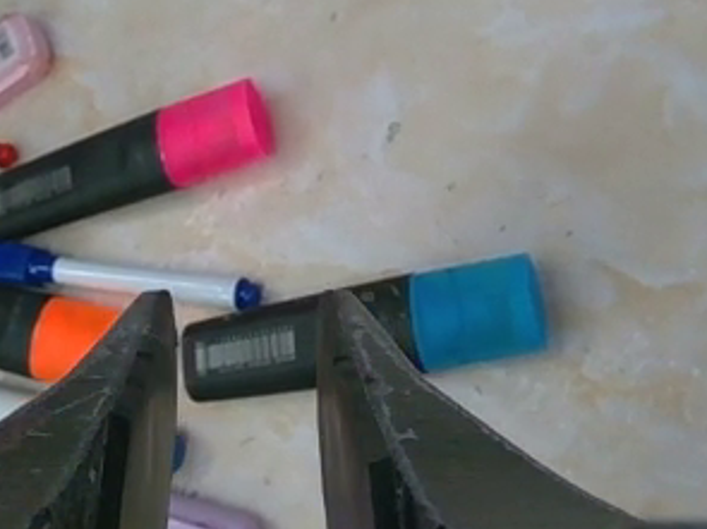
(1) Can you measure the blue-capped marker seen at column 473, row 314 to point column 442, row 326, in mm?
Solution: 9 mm
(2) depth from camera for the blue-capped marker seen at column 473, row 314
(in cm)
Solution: 27.4 cm
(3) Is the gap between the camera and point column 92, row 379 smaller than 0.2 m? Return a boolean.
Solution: true
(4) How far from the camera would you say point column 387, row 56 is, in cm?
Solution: 31.5 cm
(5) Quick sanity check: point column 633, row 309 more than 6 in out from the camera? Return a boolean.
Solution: true
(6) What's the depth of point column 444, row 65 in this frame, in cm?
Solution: 30.8 cm
